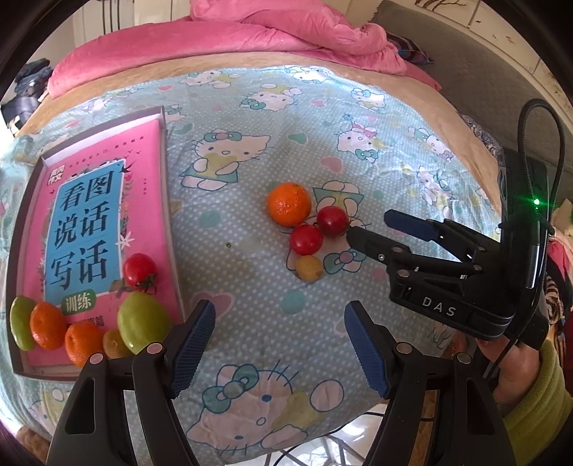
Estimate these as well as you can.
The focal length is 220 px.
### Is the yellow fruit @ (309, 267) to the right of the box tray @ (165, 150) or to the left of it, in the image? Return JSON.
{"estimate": "right"}

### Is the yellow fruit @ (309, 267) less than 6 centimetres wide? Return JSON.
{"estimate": true}

